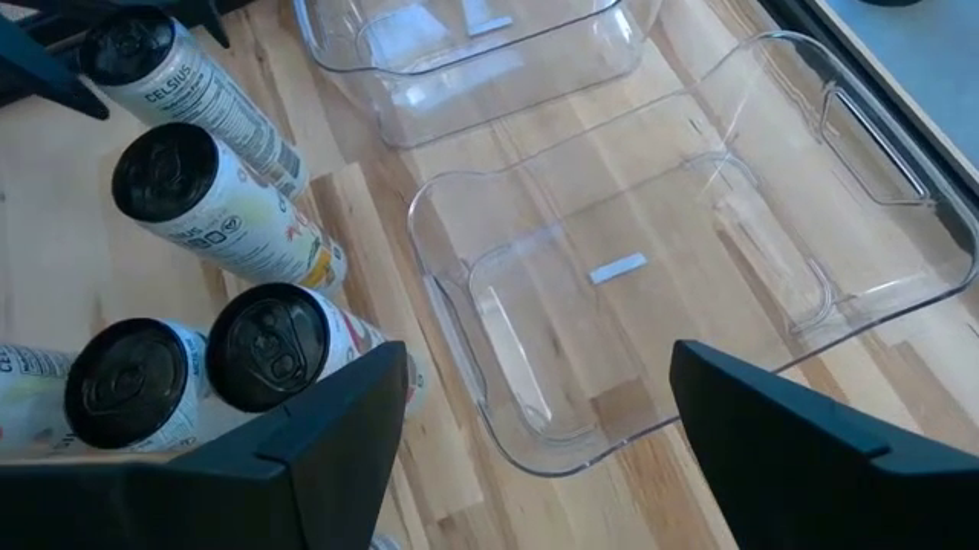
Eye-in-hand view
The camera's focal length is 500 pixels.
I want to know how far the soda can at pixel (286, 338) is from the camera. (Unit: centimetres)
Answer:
The camera sees the soda can at pixel (286, 338) at a depth of 20.4 cm.
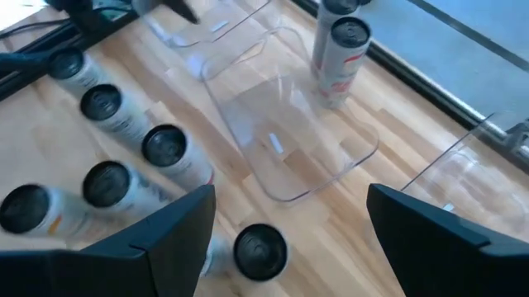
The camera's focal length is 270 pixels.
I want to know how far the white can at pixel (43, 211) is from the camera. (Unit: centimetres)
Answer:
The camera sees the white can at pixel (43, 211) at a depth of 28.1 cm.
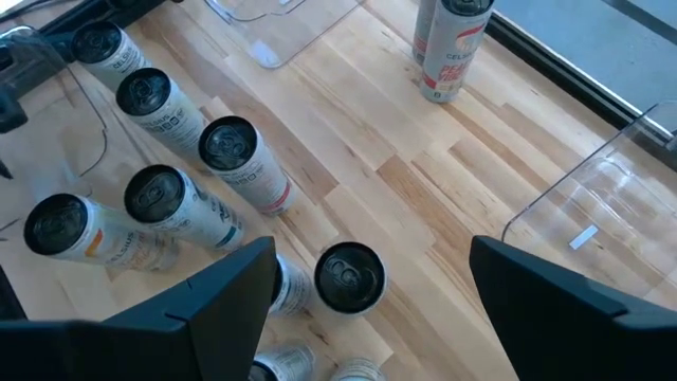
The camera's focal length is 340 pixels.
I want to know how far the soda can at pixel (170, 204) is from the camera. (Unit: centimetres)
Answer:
The camera sees the soda can at pixel (170, 204) at a depth of 29.3 cm.
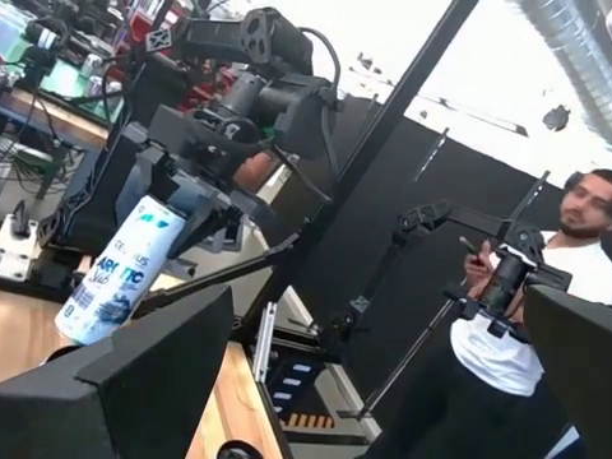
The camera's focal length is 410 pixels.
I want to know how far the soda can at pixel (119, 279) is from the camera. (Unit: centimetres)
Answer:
The camera sees the soda can at pixel (119, 279) at a depth of 40.0 cm.
